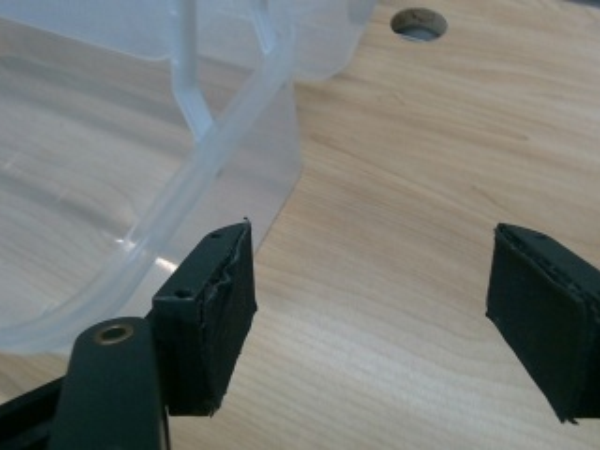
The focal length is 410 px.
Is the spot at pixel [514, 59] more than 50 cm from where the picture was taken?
Nope.
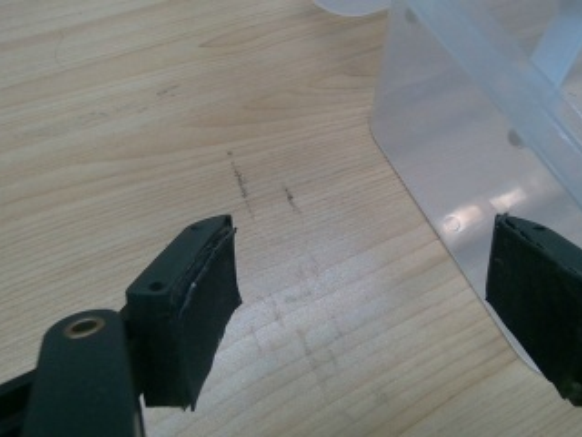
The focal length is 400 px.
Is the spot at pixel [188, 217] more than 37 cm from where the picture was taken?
Nope.
